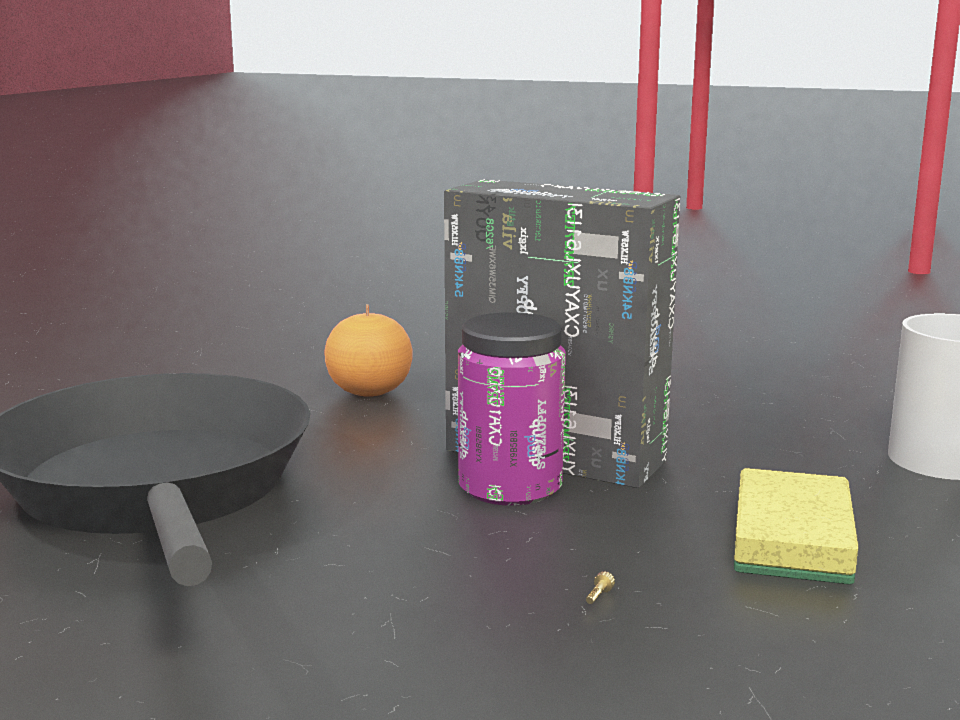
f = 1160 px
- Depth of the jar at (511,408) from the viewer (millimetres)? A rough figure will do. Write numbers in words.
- eight hundred seven millimetres
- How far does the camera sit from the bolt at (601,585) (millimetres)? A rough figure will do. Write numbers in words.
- seven hundred five millimetres
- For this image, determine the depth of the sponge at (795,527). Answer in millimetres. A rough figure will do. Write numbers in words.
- seven hundred forty millimetres
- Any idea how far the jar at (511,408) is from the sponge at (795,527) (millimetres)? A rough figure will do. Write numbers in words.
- two hundred four millimetres
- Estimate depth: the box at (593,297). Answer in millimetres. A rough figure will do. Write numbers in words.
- eight hundred forty millimetres
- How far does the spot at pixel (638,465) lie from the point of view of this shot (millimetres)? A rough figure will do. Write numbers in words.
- eight hundred fifty-nine millimetres
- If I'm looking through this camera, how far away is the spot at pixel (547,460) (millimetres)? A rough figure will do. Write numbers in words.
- eight hundred twenty-nine millimetres
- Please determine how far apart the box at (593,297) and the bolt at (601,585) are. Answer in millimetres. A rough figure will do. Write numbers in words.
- two hundred twenty-seven millimetres
